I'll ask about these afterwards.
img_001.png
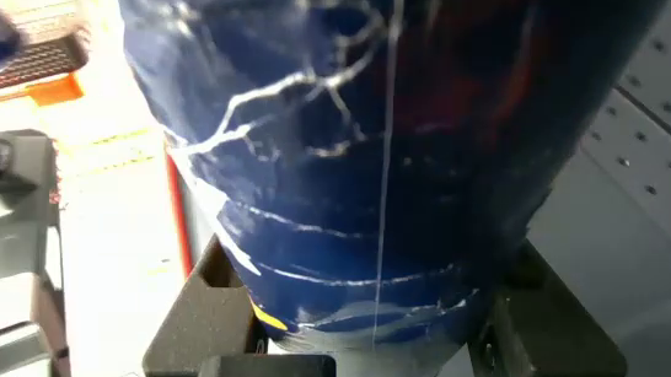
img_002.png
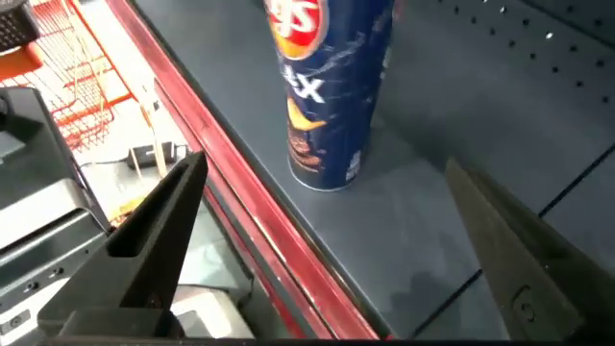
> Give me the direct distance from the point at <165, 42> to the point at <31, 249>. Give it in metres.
0.278
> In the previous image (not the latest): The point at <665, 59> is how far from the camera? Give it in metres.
0.225
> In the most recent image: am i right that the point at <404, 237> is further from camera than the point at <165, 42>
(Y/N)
N
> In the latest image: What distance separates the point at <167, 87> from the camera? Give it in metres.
0.383
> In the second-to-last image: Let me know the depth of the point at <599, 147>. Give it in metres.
0.286
